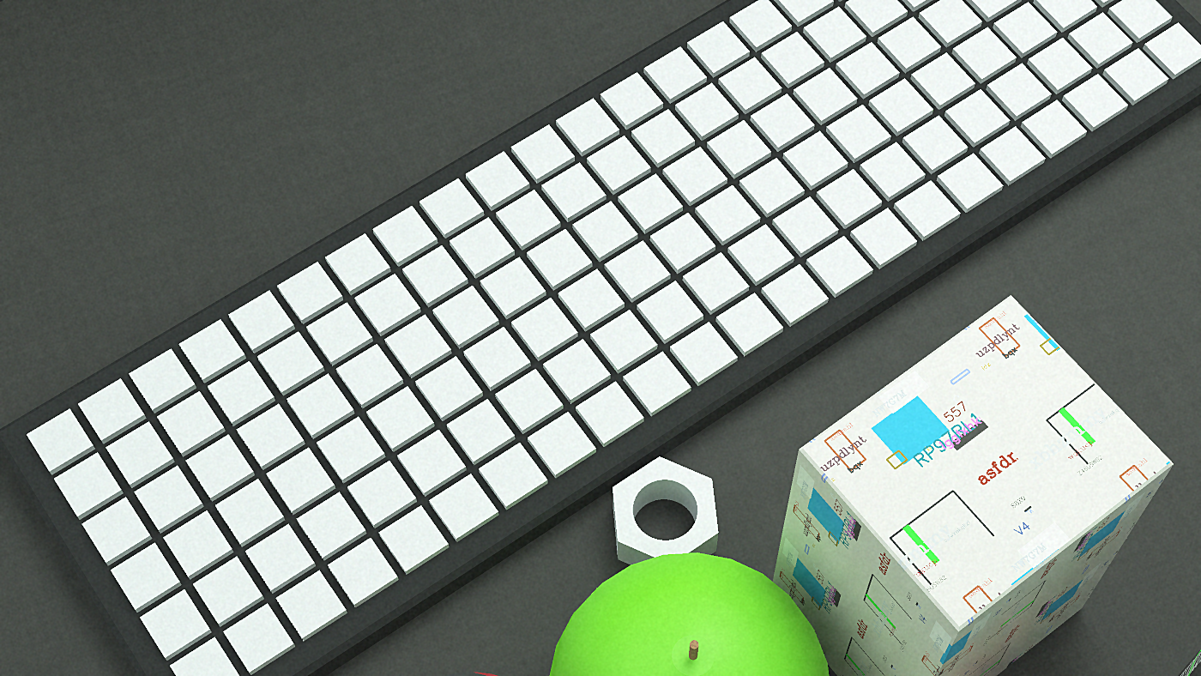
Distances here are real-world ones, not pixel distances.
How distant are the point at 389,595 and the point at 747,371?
139 mm

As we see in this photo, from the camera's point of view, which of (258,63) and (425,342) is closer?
(425,342)

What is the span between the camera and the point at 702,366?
0.658m

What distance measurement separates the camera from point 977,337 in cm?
54.6

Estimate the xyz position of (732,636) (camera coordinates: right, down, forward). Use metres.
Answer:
(0.037, 0.083, 0.556)

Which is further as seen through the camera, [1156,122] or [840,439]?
[1156,122]

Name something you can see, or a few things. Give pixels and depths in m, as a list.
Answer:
- box (963, 506): 0.524 m

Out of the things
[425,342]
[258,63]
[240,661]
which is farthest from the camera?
[258,63]

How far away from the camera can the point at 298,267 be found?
2.229ft

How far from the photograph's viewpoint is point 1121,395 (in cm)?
67.0

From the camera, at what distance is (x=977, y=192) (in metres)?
0.686

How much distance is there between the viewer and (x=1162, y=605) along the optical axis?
63.7 centimetres

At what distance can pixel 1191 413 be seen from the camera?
0.667m

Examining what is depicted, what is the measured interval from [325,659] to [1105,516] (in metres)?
0.244

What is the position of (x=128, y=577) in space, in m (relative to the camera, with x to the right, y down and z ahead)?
(-0.149, 0.075, 0.627)

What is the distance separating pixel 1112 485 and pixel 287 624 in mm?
257

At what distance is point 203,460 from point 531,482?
107 mm

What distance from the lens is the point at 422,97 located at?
72.6 centimetres
